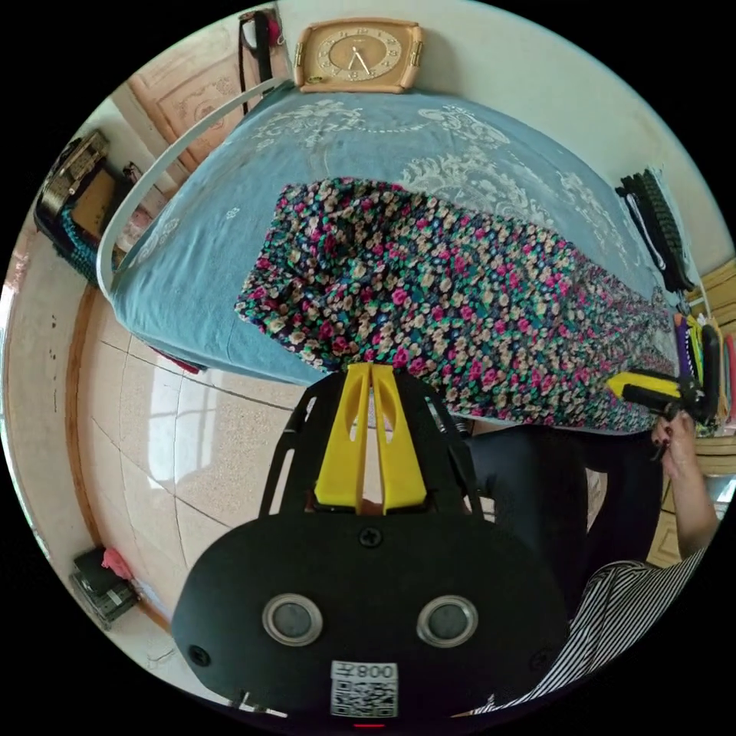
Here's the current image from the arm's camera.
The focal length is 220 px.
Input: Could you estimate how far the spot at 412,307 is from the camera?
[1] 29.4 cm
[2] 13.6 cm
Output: 1
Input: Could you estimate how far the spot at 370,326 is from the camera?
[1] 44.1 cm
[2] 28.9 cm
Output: 2
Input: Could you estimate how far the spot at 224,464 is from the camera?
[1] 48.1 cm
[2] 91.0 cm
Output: 2
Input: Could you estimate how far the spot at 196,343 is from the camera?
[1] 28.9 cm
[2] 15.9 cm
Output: 1
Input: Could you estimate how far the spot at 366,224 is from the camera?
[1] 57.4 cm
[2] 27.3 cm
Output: 2
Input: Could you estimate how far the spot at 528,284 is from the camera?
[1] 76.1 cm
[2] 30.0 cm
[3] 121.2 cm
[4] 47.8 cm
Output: 2
